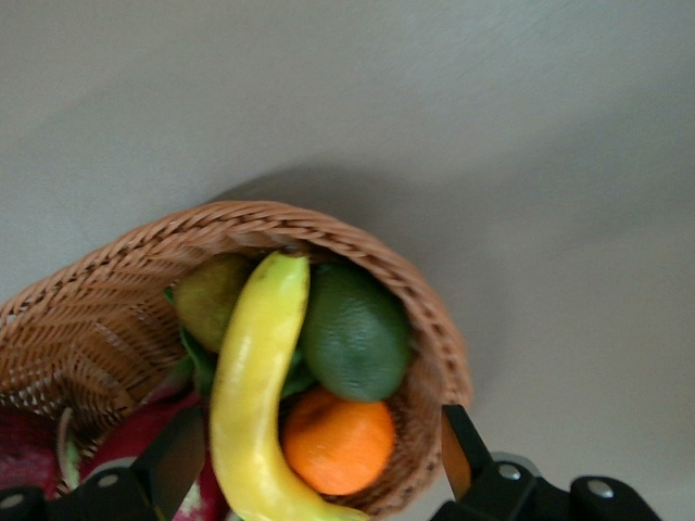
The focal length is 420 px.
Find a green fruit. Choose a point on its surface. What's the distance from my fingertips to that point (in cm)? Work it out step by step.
Where the fingertips would meet: at (322, 415), depth ≈ 16.4 cm
Green fruit: at (355, 330), depth ≈ 22.6 cm
Forward = object depth − fingertip depth = 22.6 − 16.4 = 6.2 cm
Right of the fingertips ≈ 1.4 cm
Down from the fingertips ≈ -2.3 cm
Total distance = √(forward² + right² + down²) = √(6.2² + 1.4² + (-2.3)²) = 6.8 cm
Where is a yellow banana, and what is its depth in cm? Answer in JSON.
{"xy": [262, 488], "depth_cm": 23.2}
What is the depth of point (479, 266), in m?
0.287
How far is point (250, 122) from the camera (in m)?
0.265
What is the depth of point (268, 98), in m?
0.261
